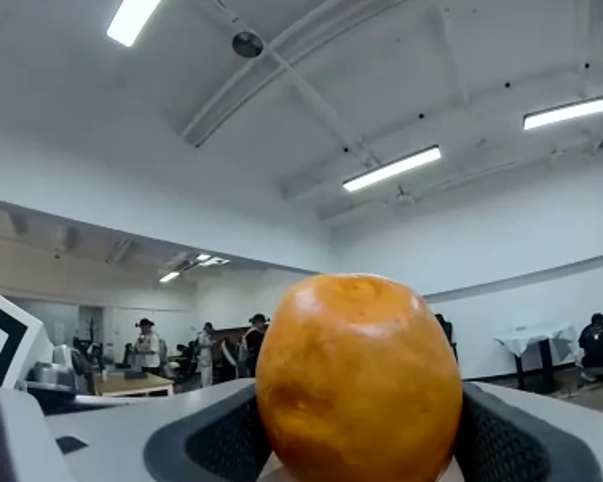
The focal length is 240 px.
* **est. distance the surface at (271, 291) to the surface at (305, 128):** 4.1 m.
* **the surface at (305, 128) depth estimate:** 3.1 m.
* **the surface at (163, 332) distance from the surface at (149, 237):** 6.2 m.
